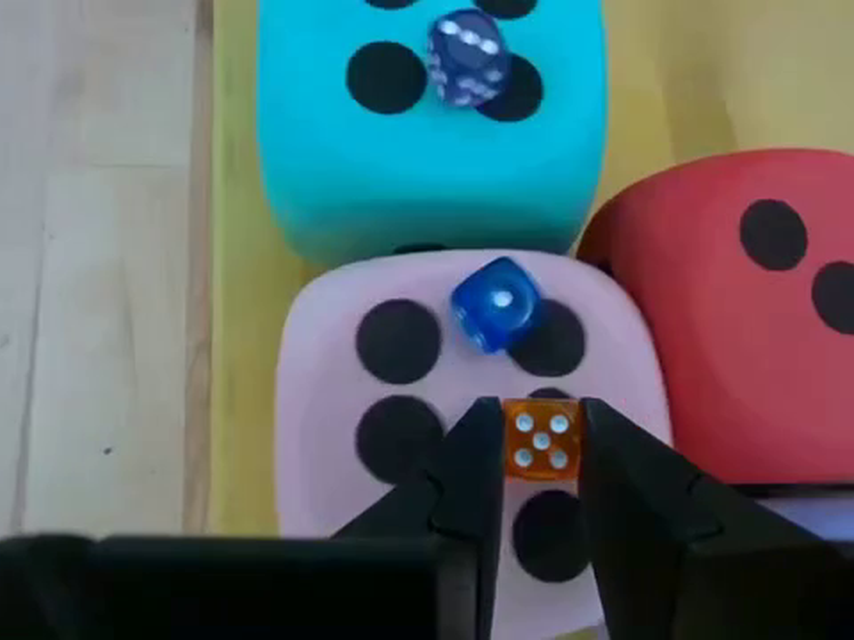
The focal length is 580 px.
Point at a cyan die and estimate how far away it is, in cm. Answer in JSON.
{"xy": [399, 171], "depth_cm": 12.2}
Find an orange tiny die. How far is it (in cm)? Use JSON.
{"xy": [545, 425], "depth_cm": 10.2}
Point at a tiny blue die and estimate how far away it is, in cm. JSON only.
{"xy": [497, 294], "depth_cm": 10.7}
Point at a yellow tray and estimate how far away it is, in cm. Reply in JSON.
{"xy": [742, 73], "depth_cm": 23.8}
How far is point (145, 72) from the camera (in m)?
0.20
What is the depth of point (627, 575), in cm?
7.6
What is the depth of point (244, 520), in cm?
17.9
